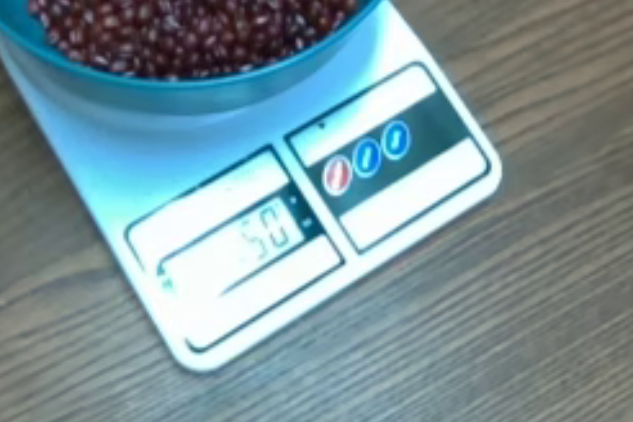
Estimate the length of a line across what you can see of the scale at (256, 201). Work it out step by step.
Actual span ≈ 15.2 cm
Edge pixels: (91, 211), (408, 25)
Span in the image = sqrt((408 - 91)^2 + (211 - 25)^2) = 368 px
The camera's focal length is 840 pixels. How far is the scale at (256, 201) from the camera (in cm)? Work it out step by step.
Depth = focal length * actual span / span in the image = 840 * 15.2 / 368 = 34.7 cm
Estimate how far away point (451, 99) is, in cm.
34.7
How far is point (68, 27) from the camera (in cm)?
31.6
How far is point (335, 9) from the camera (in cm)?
31.6
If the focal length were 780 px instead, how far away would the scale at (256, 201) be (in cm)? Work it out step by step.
Depth = focal length * actual span / span in the image = 780 * 15.2 / 368 = 32.2 cm
